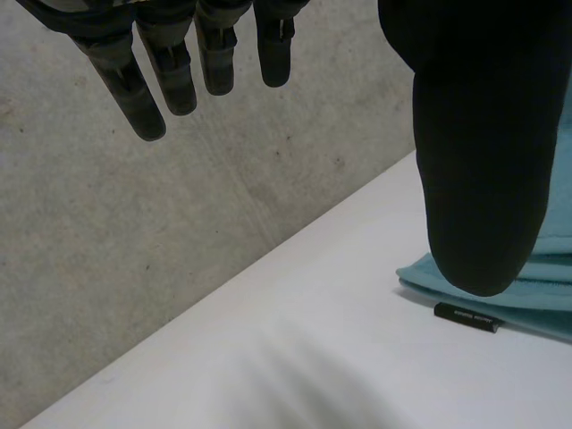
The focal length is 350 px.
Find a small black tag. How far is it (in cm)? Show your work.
Location: (483, 322)
Edges: (434, 307), (497, 326)
Span in pixels = √((497 − 434)² + (326 − 307)²) = 66 px
Physical span ≈ 5.2 cm
Depth = focal length × physical span / span in pixels = 350 × 5.2 / 66 = 27.6 cm
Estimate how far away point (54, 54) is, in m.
0.528
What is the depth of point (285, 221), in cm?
68.7
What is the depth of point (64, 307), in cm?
54.2
